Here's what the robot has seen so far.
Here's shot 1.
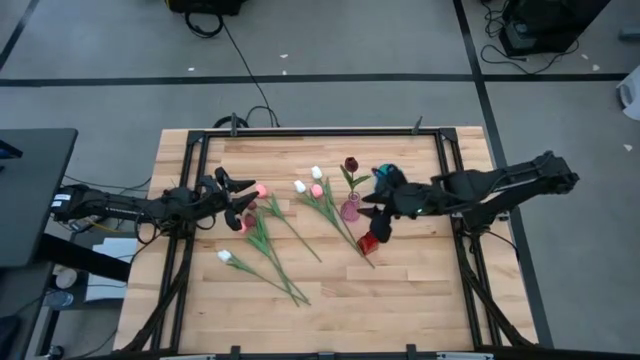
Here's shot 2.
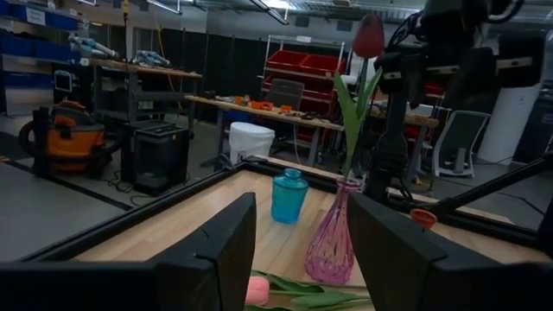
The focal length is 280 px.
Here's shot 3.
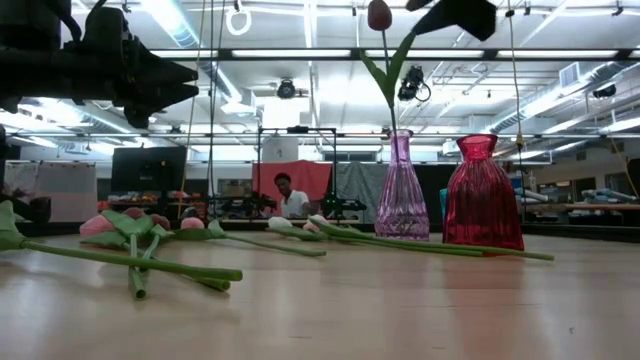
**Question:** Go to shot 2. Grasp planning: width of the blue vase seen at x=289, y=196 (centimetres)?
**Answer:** 6

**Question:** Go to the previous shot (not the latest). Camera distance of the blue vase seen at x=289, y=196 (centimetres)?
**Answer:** 52

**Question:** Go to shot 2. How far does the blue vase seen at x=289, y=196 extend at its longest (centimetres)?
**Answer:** 11

